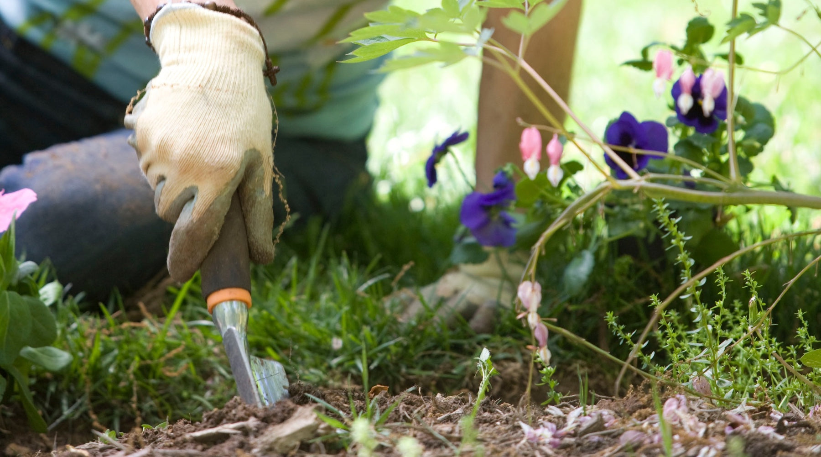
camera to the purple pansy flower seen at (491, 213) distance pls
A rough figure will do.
103 centimetres.

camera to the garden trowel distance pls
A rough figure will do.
80 centimetres.

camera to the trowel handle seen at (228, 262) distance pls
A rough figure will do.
81 centimetres.

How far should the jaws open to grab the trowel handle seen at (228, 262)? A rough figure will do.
3 centimetres.

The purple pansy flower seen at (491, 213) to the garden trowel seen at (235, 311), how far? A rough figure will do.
32 centimetres.

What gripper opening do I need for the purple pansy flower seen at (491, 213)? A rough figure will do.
5 centimetres.

